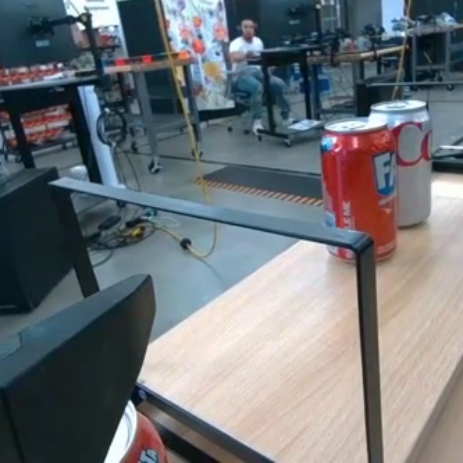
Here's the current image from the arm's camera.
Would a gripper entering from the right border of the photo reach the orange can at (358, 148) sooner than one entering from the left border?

Yes.

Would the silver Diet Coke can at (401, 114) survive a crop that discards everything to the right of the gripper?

No.

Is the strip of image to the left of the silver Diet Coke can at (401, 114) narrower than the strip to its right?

No.

